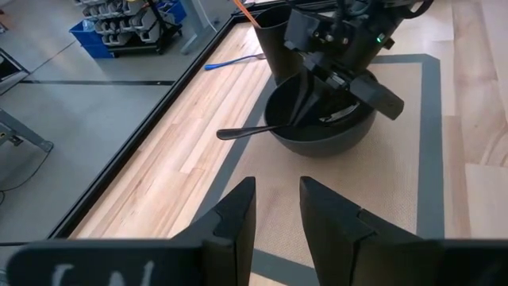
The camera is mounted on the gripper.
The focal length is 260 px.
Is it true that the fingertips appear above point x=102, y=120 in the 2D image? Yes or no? no
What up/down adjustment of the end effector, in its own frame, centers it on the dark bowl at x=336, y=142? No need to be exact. 4 cm down
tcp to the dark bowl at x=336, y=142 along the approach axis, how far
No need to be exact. about 18 cm
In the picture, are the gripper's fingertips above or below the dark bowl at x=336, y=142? below
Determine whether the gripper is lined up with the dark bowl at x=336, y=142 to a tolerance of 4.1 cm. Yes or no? no
